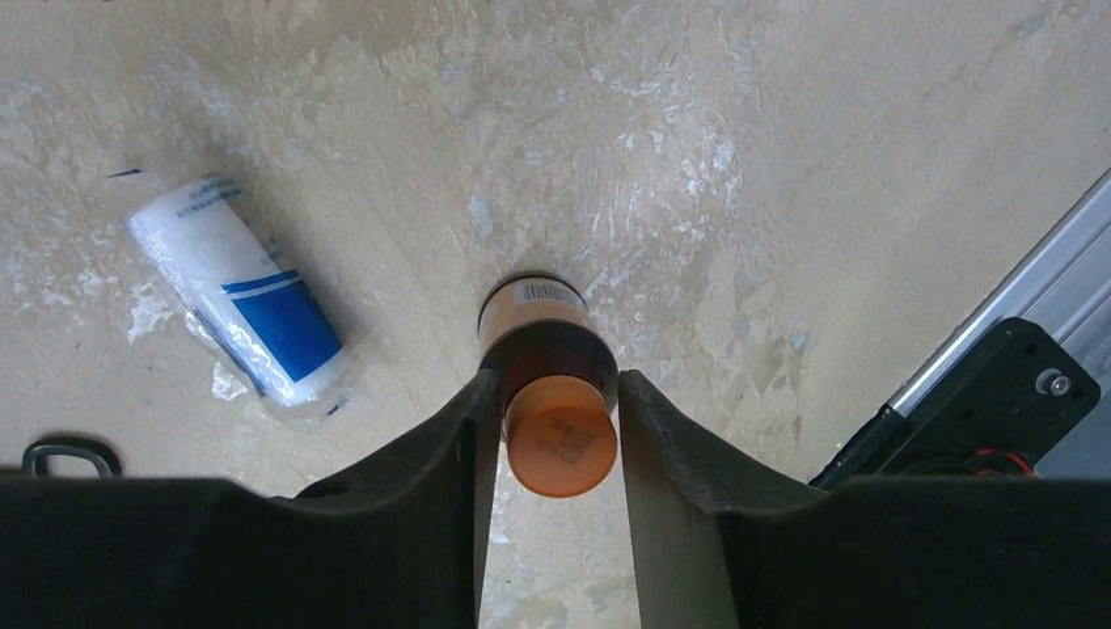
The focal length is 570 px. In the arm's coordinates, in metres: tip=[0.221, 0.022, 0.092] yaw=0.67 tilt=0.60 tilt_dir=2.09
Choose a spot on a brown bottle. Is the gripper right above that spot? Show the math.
Brown bottle: pixel (545, 350)
Spot straight below the gripper: (559, 381)
Gap right in the picture ≈ -0.003 m
Gap up in the picture ≈ 0.005 m
Picture right, in the arm's axes = (cos(yaw), sin(yaw)) = (cos(0.67), sin(0.67)) = (0.784, 0.621)
Picture up, in the arm's axes = (-sin(yaw), cos(yaw)) = (-0.621, 0.784)
Move = gap right · picture right + gap up · picture up = -0.003 · (0.784, 0.621) + 0.005 · (-0.621, 0.784) = (-0.005, 0.002) m
Target = tip + move = (0.221, 0.022) + (-0.005, 0.002) = (0.216, 0.024) m
Distance to move = √((-0.005)² + 0.002²) = 0.005 m
Lined up (within 0.02 m)? 0.005 < 0.02, so yes
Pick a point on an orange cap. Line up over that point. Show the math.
Orange cap: pixel (561, 438)
Spot straight below the gripper: (559, 381)
Gap right in the picture ≈ -0.001 m
Gap up in the picture ≈ -0.009 m
Picture right, in the arm's axes = (cos(yaw), sin(yaw)) = (cos(0.67), sin(0.67)) = (0.784, 0.621)
Picture up, in the arm's axes = (-sin(yaw), cos(yaw)) = (-0.621, 0.784)
Move = gap right · picture right + gap up · picture up = -0.001 · (0.784, 0.621) + (-0.009) · (-0.621, 0.784) = (0.005, -0.008) m
Target = tip + move = (0.221, 0.022) + (0.005, -0.008) = (0.226, 0.014) m
Distance to move = √(0.005² + (-0.008)²) = 0.009 m
Lined up to begin with (within 0.02 m)? 0.009 < 0.02, so yes
